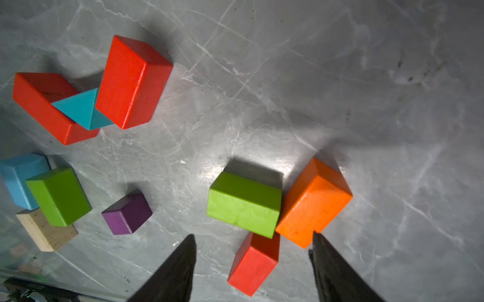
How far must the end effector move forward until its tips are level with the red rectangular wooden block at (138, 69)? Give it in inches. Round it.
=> The red rectangular wooden block at (138, 69) is 3 in ahead.
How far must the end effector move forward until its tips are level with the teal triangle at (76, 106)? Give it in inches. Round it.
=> The teal triangle at (76, 106) is 3 in ahead.
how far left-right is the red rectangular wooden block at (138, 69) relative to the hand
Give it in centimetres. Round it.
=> Best guess: 8 cm to the left.
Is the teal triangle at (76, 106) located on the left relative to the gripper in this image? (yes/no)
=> Yes
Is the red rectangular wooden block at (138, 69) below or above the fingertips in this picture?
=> In the picture, the red rectangular wooden block at (138, 69) is above the fingertips.
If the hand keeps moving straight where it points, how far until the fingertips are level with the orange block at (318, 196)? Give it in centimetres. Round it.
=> 3 cm or so.
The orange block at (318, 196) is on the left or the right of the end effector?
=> Confirmed: right.
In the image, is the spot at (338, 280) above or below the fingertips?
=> The spot at (338, 280) appears below the fingertips in the image.
